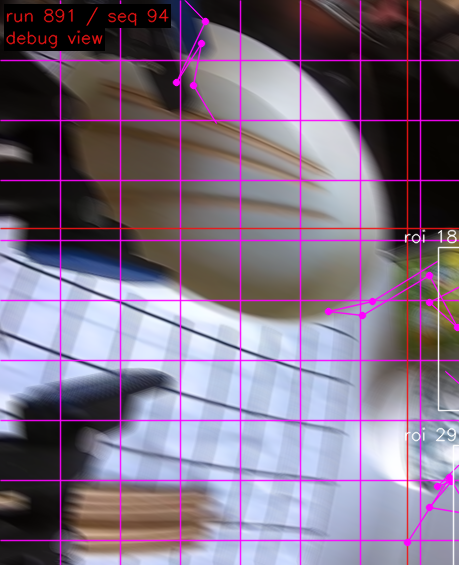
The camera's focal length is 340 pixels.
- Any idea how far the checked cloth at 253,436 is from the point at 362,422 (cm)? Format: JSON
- {"value_cm": 14.9}
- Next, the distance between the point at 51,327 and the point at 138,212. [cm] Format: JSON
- {"value_cm": 9.5}
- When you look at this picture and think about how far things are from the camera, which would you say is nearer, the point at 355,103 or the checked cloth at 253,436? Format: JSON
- {"value": "checked cloth at 253,436"}
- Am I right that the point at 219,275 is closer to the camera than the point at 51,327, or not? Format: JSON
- {"value": false}
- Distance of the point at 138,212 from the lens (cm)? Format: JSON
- {"value_cm": 22.3}
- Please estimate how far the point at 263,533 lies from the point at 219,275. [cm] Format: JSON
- {"value_cm": 21.2}
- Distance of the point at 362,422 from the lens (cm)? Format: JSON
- {"value_cm": 32.1}
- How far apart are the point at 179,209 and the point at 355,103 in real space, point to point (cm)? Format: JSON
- {"value_cm": 49.6}
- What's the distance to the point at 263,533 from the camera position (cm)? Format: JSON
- {"value_cm": 22.1}
